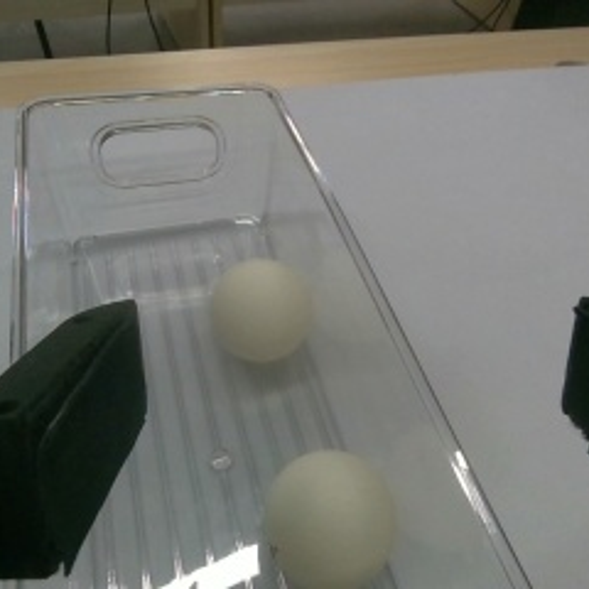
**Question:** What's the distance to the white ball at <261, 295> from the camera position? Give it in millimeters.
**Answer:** About 199 millimeters.

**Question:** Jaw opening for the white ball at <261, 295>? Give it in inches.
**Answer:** roughly 1.5 inches

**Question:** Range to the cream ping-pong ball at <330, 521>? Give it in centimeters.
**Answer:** Roughly 14.6 centimeters.

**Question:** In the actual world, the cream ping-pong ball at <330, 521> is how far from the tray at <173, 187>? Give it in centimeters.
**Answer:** Approximately 17.0 centimeters.

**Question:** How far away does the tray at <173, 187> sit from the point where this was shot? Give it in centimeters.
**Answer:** It's 25.3 centimeters away.

